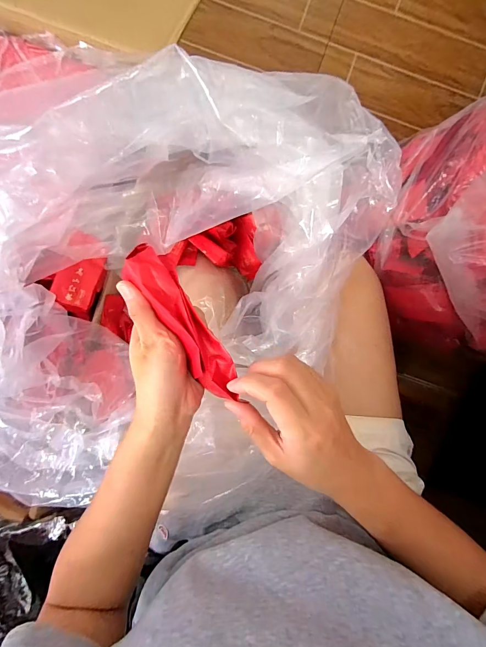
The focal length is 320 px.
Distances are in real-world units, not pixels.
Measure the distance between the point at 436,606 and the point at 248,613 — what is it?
128 millimetres

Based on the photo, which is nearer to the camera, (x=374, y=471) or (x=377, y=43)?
(x=374, y=471)

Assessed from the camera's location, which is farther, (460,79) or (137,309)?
(460,79)

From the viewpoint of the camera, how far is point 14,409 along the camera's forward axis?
1.198 feet

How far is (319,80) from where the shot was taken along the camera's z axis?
28.3 centimetres

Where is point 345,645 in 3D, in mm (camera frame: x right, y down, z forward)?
(65, 205, 200)

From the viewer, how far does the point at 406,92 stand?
3.094 ft

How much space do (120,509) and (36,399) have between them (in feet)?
0.65

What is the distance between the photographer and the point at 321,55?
37.85 inches

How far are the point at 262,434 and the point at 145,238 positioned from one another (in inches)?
12.71

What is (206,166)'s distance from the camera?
325mm

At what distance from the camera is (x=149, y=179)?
39.1 cm

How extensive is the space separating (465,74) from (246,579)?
1419 mm

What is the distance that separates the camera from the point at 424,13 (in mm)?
1010

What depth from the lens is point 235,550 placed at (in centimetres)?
27.5

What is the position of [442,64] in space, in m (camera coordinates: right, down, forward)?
(0.630, -0.818, 0.995)

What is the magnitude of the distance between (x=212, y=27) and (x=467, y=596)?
1.30 meters

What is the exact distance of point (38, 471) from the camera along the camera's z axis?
1.144ft

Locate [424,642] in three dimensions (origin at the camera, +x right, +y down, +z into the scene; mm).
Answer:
(115, 202, 199)

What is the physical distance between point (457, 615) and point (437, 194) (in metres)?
0.43

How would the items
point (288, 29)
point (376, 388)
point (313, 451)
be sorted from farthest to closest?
point (288, 29), point (376, 388), point (313, 451)

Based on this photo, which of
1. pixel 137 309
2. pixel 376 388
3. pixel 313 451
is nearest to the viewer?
pixel 313 451
